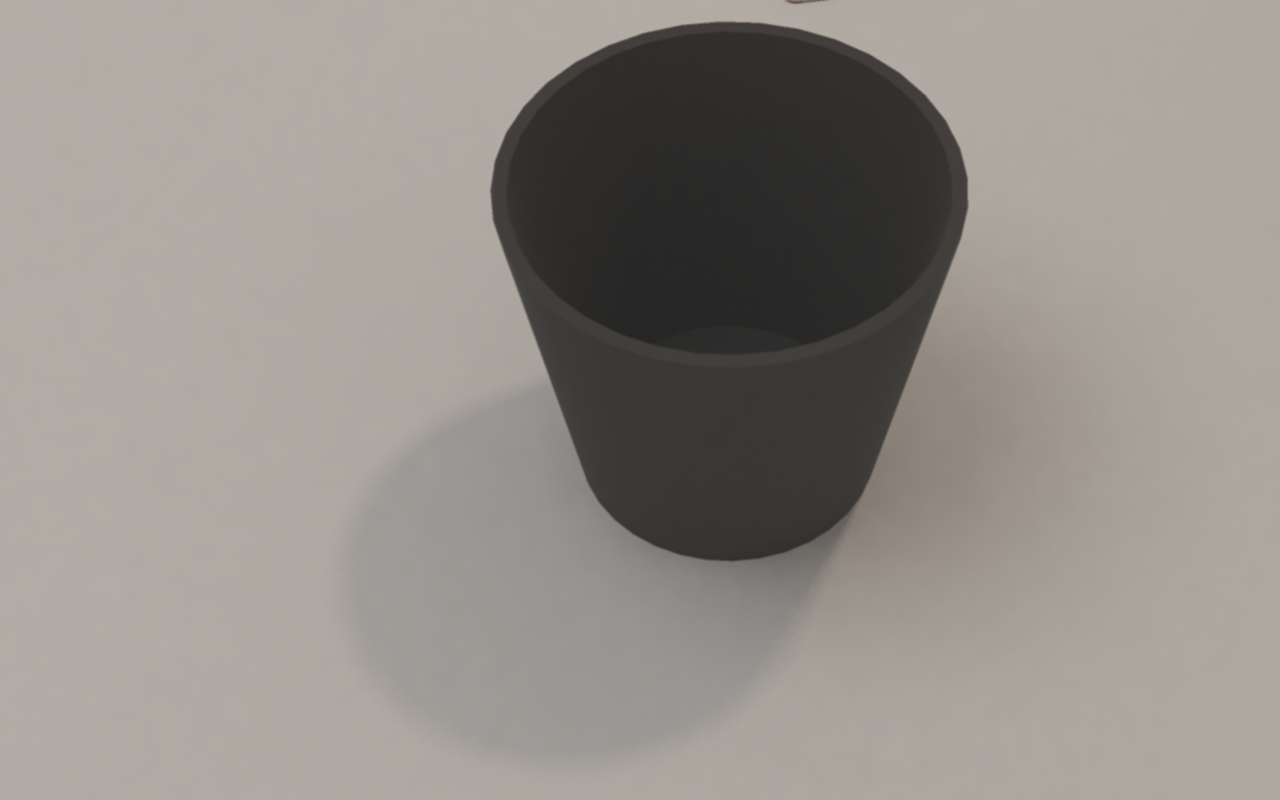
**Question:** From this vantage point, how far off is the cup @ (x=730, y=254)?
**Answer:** about 545 mm

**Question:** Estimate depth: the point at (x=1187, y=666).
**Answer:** about 504 mm

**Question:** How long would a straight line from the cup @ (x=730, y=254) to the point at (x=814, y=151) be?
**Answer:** about 34 mm

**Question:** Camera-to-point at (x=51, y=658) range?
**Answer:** about 512 mm

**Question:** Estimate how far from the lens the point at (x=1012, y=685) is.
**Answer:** about 502 mm

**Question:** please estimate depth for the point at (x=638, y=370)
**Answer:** about 461 mm

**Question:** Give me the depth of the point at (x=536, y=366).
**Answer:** about 557 mm

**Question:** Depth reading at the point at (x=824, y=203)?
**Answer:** about 528 mm

